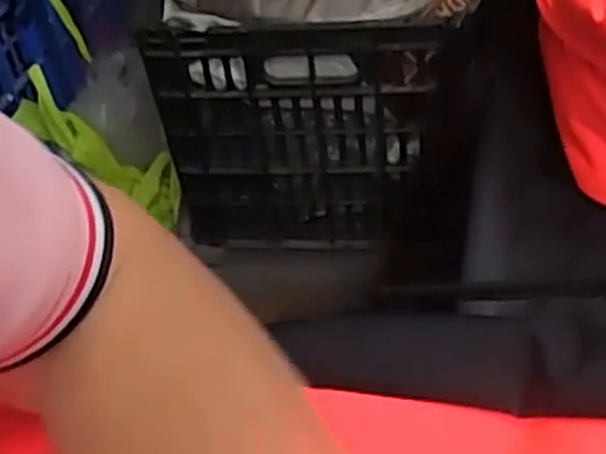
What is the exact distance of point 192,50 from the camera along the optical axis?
2.508 ft

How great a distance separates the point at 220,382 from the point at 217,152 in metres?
0.575

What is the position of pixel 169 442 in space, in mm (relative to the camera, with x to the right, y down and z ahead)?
(-44, 71, 277)

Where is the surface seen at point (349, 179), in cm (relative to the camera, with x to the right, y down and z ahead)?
(4.8, -4.9, 84.0)

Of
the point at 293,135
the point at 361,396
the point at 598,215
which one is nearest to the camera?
the point at 361,396

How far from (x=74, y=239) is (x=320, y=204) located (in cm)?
61.9

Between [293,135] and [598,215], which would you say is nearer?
[598,215]

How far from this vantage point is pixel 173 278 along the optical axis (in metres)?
0.307

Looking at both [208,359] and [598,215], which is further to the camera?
[598,215]

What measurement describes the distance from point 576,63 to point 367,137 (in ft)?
1.241

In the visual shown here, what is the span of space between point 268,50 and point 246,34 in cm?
2.4

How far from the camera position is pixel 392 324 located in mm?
374

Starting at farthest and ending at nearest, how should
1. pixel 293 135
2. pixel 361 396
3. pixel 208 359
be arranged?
pixel 293 135 > pixel 361 396 > pixel 208 359

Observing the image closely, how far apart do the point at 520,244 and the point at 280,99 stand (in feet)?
1.235

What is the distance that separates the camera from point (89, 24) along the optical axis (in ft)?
4.875

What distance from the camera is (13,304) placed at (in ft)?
0.826

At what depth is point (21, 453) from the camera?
34.2 cm

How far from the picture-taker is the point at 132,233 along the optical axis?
304mm

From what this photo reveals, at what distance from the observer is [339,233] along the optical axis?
2.993 feet

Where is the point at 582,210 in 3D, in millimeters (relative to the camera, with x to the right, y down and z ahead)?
(162, -10, 469)

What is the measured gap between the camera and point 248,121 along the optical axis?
817 mm
